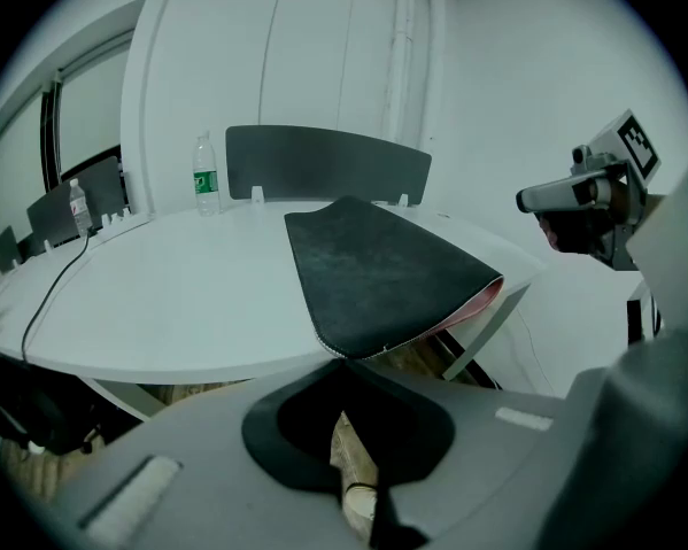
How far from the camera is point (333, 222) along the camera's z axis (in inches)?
13.14

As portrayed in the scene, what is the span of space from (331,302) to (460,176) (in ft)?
3.462

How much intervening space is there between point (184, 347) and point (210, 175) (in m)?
0.444

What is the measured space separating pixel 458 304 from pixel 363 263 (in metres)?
0.114

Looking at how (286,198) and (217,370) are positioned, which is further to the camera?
(286,198)

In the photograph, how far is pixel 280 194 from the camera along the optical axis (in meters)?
0.548

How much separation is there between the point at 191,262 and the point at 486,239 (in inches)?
31.12

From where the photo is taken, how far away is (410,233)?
248 millimetres

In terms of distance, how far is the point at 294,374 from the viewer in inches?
3.25

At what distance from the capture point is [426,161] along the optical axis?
2.114 feet

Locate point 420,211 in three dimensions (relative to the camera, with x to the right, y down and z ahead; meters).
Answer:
(0.342, -0.282, 0.713)

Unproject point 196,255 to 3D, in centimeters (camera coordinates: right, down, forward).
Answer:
(-21.6, -3.0, 20.8)

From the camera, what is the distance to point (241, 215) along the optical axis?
0.395 m

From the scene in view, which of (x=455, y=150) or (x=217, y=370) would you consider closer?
(x=217, y=370)

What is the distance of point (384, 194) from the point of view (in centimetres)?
68.1

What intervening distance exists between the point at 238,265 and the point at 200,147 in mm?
387

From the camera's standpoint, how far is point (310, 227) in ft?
1.040

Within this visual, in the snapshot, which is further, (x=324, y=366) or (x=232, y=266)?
(x=232, y=266)

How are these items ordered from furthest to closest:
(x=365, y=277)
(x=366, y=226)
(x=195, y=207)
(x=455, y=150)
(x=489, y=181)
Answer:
(x=455, y=150), (x=489, y=181), (x=195, y=207), (x=366, y=226), (x=365, y=277)

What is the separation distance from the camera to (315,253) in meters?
0.234

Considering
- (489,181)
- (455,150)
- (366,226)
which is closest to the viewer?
(366,226)

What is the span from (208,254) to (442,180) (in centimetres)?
112.3

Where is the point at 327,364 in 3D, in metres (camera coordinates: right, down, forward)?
(-0.010, 0.054, 0.097)
